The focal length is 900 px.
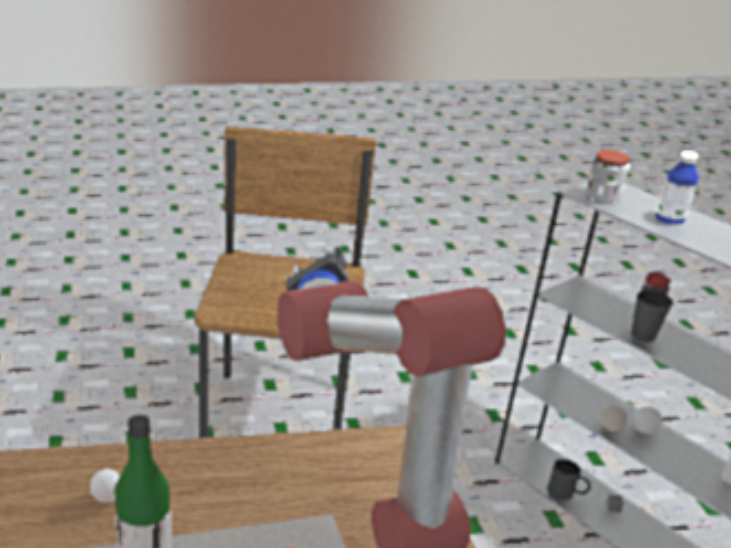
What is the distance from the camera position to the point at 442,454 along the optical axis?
3.831 feet

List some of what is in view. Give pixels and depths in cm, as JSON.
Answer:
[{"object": "bottle", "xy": [142, 520], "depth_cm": 116.8}]

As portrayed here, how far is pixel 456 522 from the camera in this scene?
1239 millimetres

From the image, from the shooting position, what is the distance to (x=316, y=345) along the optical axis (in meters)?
1.186

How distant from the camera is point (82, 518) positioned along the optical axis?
1.373 metres

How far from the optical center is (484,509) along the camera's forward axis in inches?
98.86

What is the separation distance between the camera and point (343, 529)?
1.423m

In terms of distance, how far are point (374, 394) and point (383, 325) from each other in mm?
1811

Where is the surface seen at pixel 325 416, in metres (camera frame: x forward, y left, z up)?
(2.791, 0.123, -0.443)

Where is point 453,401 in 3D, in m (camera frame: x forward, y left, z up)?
(1.133, -0.108, -0.158)

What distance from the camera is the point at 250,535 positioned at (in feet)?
4.538

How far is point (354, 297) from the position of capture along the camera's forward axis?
119.4cm

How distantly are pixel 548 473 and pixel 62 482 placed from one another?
161.1 centimetres
